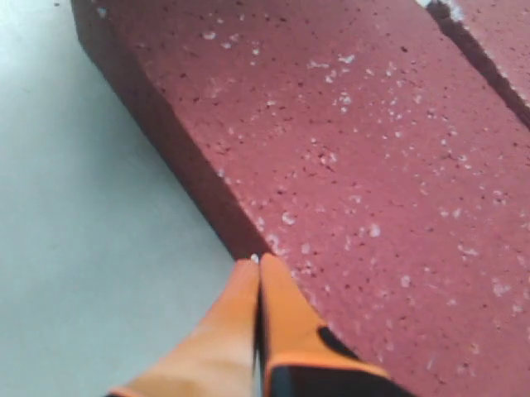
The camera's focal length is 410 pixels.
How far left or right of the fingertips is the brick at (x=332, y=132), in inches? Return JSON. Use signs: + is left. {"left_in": -1.0}
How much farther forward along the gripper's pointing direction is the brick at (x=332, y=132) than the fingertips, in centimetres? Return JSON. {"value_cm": 4.0}
